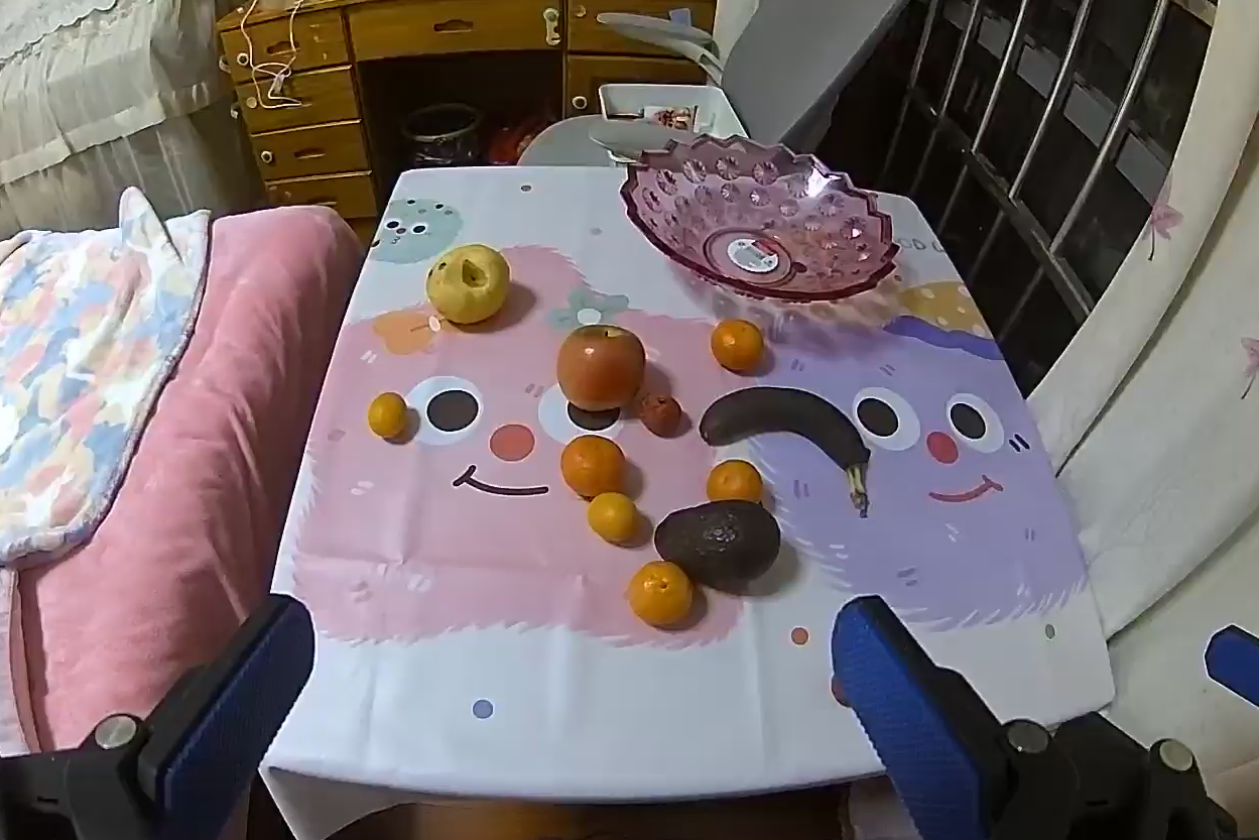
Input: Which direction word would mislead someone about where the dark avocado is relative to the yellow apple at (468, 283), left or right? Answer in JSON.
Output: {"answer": "left"}
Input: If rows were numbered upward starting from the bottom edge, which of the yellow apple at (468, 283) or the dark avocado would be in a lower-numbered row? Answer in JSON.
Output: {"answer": "the dark avocado"}
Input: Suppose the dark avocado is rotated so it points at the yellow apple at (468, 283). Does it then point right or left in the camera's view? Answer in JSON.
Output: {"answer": "left"}
